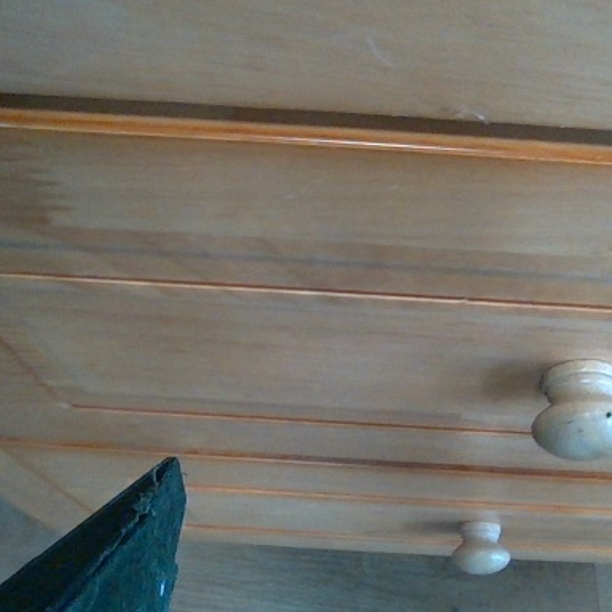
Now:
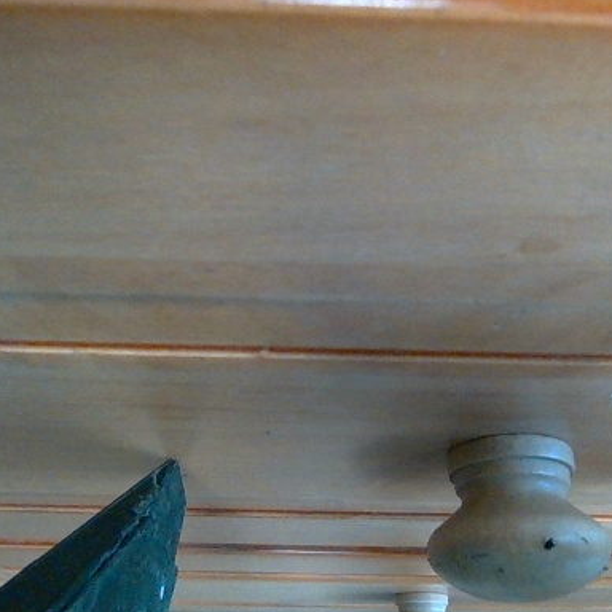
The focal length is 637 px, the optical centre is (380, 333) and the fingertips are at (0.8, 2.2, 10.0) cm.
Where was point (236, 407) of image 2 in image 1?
[432, 335]
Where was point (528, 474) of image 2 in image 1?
[593, 382]
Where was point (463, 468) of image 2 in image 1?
[554, 379]
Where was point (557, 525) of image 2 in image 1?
out of view
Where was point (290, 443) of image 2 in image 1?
[450, 363]
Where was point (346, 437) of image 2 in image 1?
[485, 359]
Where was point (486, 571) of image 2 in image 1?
[572, 431]
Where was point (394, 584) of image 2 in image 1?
[464, 509]
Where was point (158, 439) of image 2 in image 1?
[374, 357]
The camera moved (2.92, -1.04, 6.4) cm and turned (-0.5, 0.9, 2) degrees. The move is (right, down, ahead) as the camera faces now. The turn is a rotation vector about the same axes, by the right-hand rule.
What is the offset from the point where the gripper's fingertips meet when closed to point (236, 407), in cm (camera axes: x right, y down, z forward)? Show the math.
In image 1: (432, 335)
Lens distortion: small
With the camera's turn undone = (432, 335) rotated by (0.5, -0.9, -2) degrees = (422, 328)
Disparity in x = 422 - 236 = 186 px
Pixels from centre = 422 - 380 = 42 px
Depth = (focal length * move right - pixels from centre * move ahead) / disparity = (637 * 2.92 - 42 * 6.4) / 186 = (1860.04 - 268.8) / 186 = 1591.24 / 186 = 8.6 cm
Right of the camera = (x - centre x) * depth / focal length = (236 - 380) * 8.6 / 637 = -1.9 cm
Down from the camera = (y - centre y) * depth / focal length = (407 - 333) * 8.6 / 637 = 1.0 cm
Offset = (right, down, depth) - fingertips = (-1.9, 1.0, 8.6) - (0.8, 2.2, 10.0) = (-2.7, -1.2, -1.4) cm
Between the fingers? maybe
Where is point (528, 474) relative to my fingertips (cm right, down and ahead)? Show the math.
In image 1: (593, 382)
Lens distortion: small
With the camera's turn undone = (593, 382) rotated by (0.5, -0.9, -2) degrees = (583, 369)
Disparity in y = 369 - 474 = -105 px
Pixels from centre = 369 - 333 = 36 px
Depth = (focal length * move down - pixels from centre * move ahead) / disparity = (637 * (-1.04) - 36 * 6.4) / (-105) = (-662.48 - 230.4) / (-105) = -892.88 / (-105) = 8.5 cm
Right of the camera = (x - centre x) * depth / focal length = (528 - 380) * 8.5 / 637 = 2.0 cm
Down from the camera = (y - centre y) * depth / focal length = (474 - 333) * 8.5 / 637 = 1.9 cm
Offset = (right, down, depth) - fingertips = (2.0, 1.9, 8.5) - (0.8, 2.2, 10.0) = (1.2, -0.3, -1.5) cm
Between the fingers? maybe
